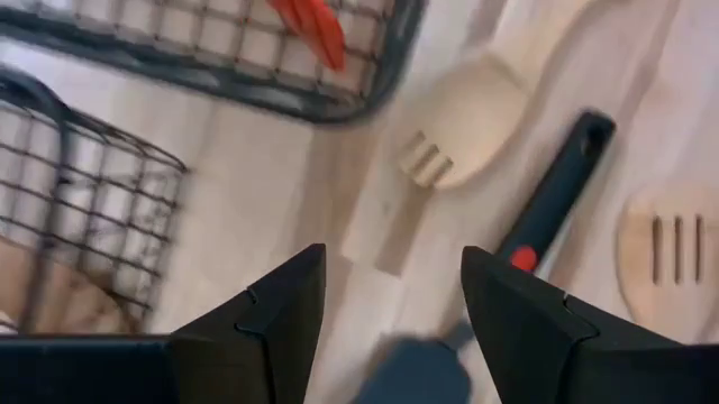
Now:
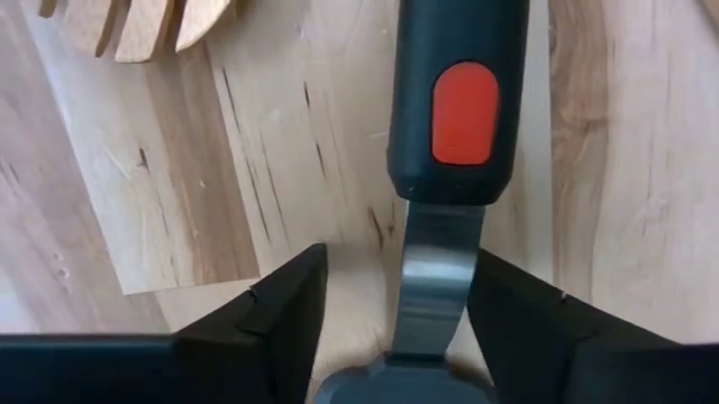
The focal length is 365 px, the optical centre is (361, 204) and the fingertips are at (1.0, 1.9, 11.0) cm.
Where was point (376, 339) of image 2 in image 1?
[431, 330]
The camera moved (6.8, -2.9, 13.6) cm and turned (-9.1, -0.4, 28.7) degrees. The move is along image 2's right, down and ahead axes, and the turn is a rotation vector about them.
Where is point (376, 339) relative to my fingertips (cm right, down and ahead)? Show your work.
Match in image 1: (431, 330)
Lens distortion: small
With the camera's turn undone = (431, 330) rotated by (9.1, 0.4, -28.7) degrees = (468, 223)
Parallax in y = 223 - 339 = -116 px
Pixels from centre = 223 - 204 = 19 px
Depth = (focal length · move down - pixels from centre · move ahead) / parallax = (365 · (-2.9) - 19 · 13.6) / (-116) = (-1058.5 - 258.4) / (-116) = -1316.9 / (-116) = 11.4 cm
Right of the camera = (x - centre x) · depth / focal length = (376 - 361) · 11.4 / 365 = 0.5 cm
Down from the camera = (y - centre y) · depth / focal length = (339 - 204) · 11.4 / 365 = 4.2 cm
From the fingertips = (right, down, depth) - fingertips = (0.5, 4.2, 11.4) - (1.0, 1.9, 11.0) = (-0.5, 2.3, 0.4) cm
Would closing now pinch that exact spot? no
